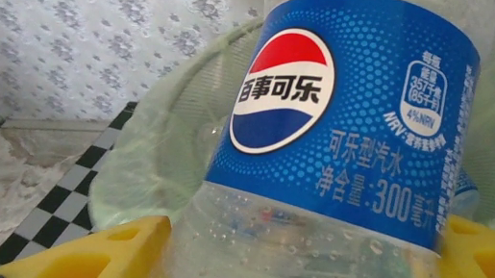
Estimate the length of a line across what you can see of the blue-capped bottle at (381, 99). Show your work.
Physical size ≈ 4.8 cm
Edges: (245, 76), (469, 115)
Apparent size = √((469 - 245)² + (115 - 76)²) = 227 px
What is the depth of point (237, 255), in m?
0.063
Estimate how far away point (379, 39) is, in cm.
7.1
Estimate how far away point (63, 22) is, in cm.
56.8
